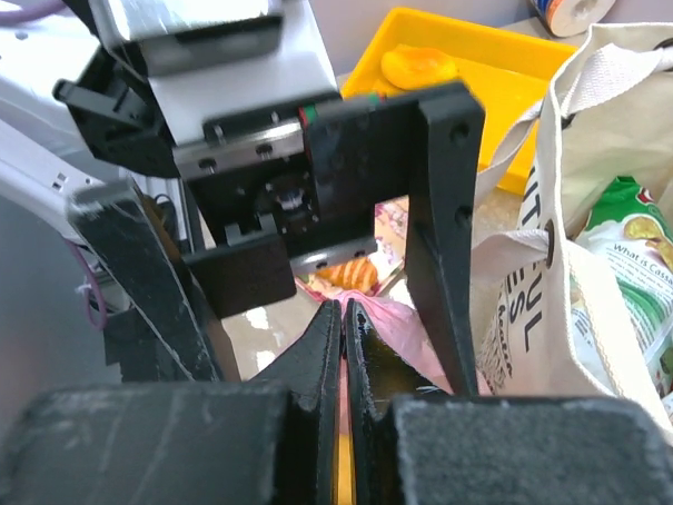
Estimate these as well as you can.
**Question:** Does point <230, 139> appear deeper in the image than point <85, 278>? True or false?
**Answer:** False

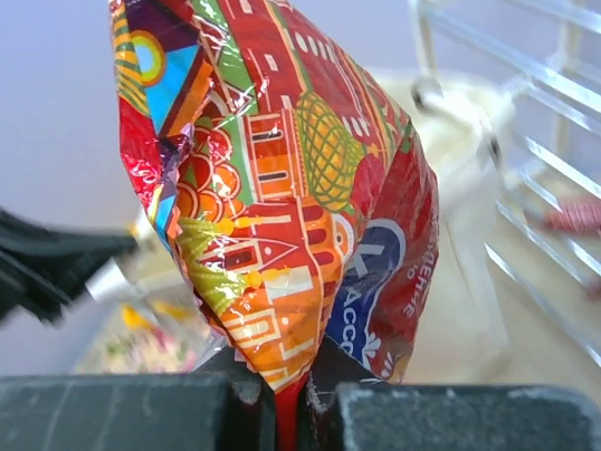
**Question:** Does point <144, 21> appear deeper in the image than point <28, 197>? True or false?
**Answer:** False

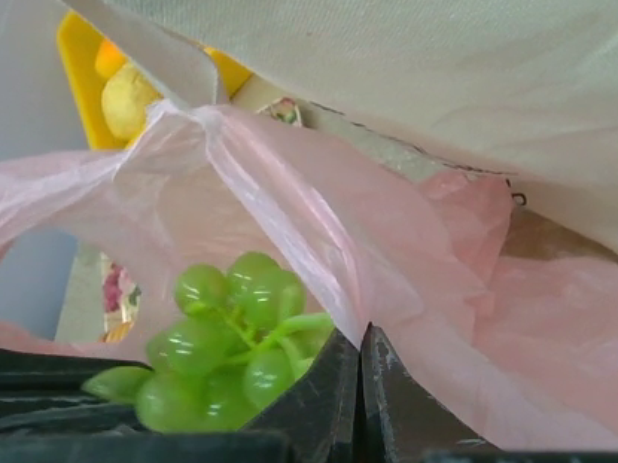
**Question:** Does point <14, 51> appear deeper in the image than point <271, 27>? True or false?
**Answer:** True

